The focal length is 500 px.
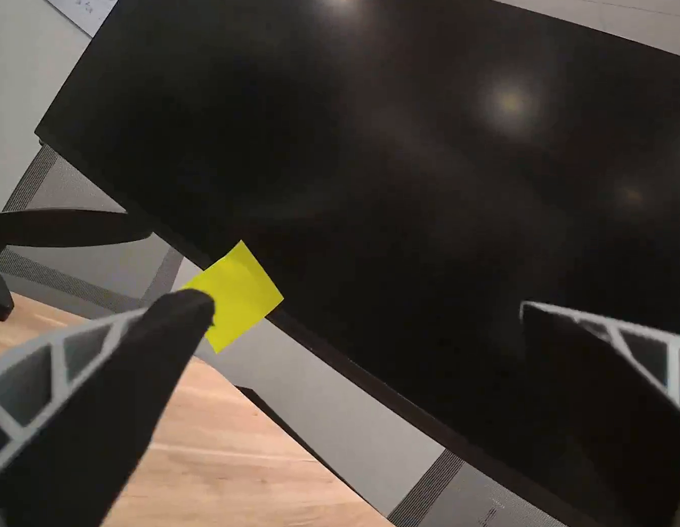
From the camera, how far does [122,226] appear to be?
2.069 ft

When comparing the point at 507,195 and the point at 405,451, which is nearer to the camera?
the point at 507,195

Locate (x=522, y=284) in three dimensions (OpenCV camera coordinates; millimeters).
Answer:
(134, 18, 361)

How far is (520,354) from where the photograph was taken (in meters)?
0.353

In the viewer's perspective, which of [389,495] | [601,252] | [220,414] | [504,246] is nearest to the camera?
[601,252]

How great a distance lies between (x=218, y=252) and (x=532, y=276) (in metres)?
0.289

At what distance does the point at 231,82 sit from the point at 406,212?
254mm

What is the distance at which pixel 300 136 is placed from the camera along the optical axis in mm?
465

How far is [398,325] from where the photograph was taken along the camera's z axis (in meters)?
0.397

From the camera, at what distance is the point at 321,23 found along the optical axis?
478 mm

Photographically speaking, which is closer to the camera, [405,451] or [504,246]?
[504,246]

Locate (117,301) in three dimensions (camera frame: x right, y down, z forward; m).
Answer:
(-0.538, 0.099, 1.204)

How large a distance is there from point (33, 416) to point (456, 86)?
0.403 metres

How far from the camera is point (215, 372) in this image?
0.953m

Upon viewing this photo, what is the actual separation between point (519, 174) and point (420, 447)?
259.3 cm

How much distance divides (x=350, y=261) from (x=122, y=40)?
457mm

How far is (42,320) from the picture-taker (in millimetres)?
676

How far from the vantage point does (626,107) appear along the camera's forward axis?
1.130ft

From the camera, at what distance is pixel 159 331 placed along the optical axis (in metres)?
0.094

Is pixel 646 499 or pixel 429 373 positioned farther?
pixel 429 373

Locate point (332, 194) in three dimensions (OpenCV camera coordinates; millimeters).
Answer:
(-7, -61, 442)

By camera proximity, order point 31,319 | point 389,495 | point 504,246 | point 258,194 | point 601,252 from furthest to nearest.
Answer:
point 389,495 → point 31,319 → point 258,194 → point 504,246 → point 601,252

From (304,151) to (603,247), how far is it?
27.2 centimetres
